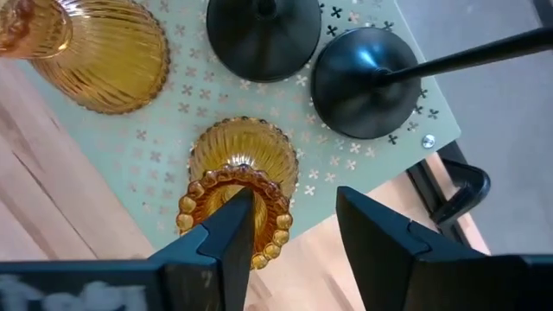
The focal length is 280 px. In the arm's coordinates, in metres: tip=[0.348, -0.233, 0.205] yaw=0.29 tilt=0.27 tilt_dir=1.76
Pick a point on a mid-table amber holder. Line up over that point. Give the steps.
Mid-table amber holder: pixel (243, 146)
Spot straight below the gripper: (291, 180)
Gap right in the image ≈ -0.027 m
Gap up in the image ≈ 0.019 m
Image right, in the arm's axes = (cos(yaw), sin(yaw)) = (cos(0.29), sin(0.29)) = (0.958, 0.286)
Image up, in the arm's axes = (-sin(yaw), cos(yaw)) = (-0.286, 0.958)
Move = gap right × image right + gap up × image up = -0.027 × (0.958, 0.286) + 0.019 × (-0.286, 0.958) = (-0.031, 0.010) m
Target = tip + move = (0.348, -0.233) + (-0.031, 0.010) = (0.317, -0.223) m
Length of the move = √((-0.031)² + 0.010²) = 0.033 m
Already lined up (within 0.02 m)? 0.033 ≥ 0.02, so no
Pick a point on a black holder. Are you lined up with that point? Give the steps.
Black holder: pixel (263, 31)
Spot straight below the gripper: (291, 180)
Gap right in the image ≈ -0.016 m
Gap up in the image ≈ 0.081 m
Image right, in the arm's axes = (cos(yaw), sin(yaw)) = (cos(0.29), sin(0.29)) = (0.958, 0.286)
Image up, in the arm's axes = (-sin(yaw), cos(yaw)) = (-0.286, 0.958)
Move = gap right × image right + gap up × image up = -0.016 × (0.958, 0.286) + 0.081 × (-0.286, 0.958) = (-0.038, 0.073) m
Target = tip + move = (0.348, -0.233) + (-0.038, 0.073) = (0.310, -0.160) m
Length of the move = √((-0.038)² + 0.073²) = 0.082 m
Lined up (within 0.02 m)? 0.082 ≥ 0.02, so no
